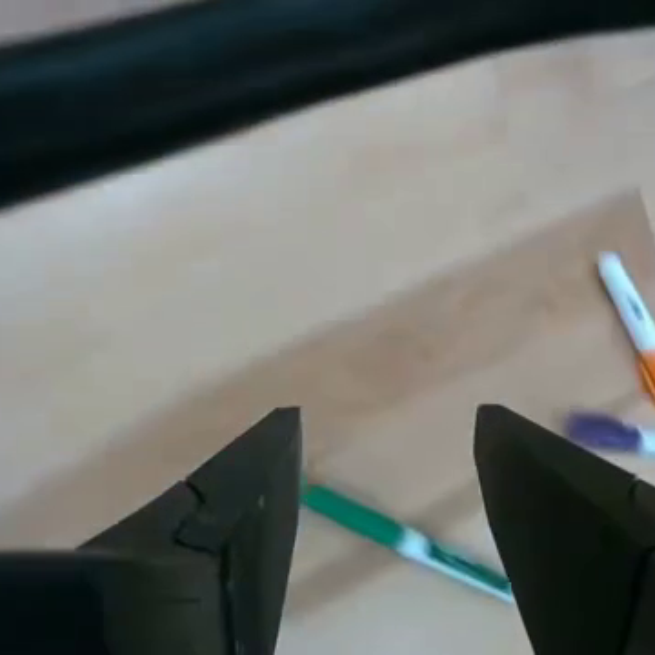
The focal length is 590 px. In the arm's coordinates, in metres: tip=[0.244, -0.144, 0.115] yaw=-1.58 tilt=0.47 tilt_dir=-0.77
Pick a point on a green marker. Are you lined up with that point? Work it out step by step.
Green marker: pixel (401, 539)
Spot straight below the gripper: (259, 378)
Error right in the picture ≈ 0.056 m
Error up in the picture ≈ -0.067 m
Picture right, in the arm's axes = (cos(yaw), sin(yaw)) = (cos(-1.58), sin(-1.58)) = (-0.009, -1.000)
Picture up, in the arm's axes = (-sin(yaw), cos(yaw)) = (1.000, -0.009)
Move = error right * picture right + error up * picture up = 0.056 * (-0.009, -1.000) + (-0.067) * (1.000, -0.009) = (-0.068, -0.055) m
Goal = tip + move = (0.244, -0.144) + (-0.068, -0.055) = (0.176, -0.199) m
Length of the move = sqrt((-0.068)^2 + (-0.055)^2) = 0.087 m
Lined up (within 0.02 m)? 0.087 >= 0.02, so no
